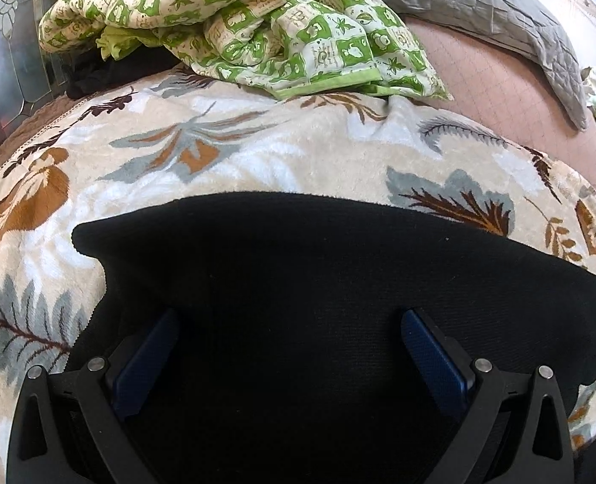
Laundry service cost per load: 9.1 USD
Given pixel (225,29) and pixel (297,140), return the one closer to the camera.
Pixel (297,140).

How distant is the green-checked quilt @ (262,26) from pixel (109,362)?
They're about 0.367 meters apart.

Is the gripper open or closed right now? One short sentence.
The gripper is open, with its two jaws spread wide apart.

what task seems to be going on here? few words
handling a black cloth item, maybe folding it

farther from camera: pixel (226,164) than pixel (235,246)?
Yes.

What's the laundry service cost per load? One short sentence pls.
The laundry service costs 9.1 USD per load.

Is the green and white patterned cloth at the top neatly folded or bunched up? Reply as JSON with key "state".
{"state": "bunched up"}

